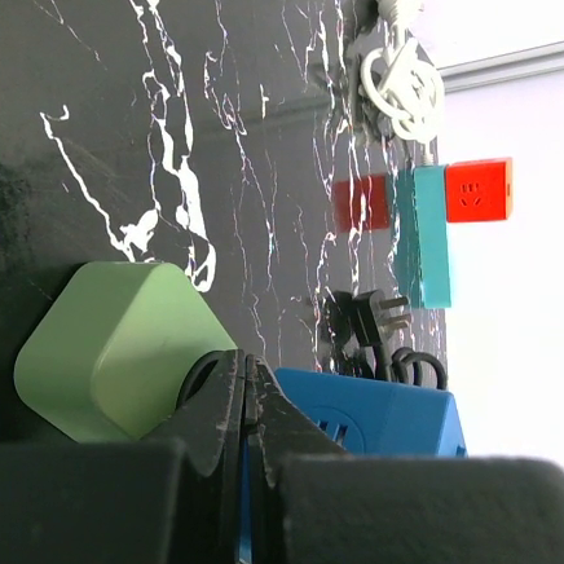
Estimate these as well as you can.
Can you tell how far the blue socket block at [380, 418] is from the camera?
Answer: about 14.3 centimeters
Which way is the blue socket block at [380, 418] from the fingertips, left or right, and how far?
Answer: right by 3.9 centimeters
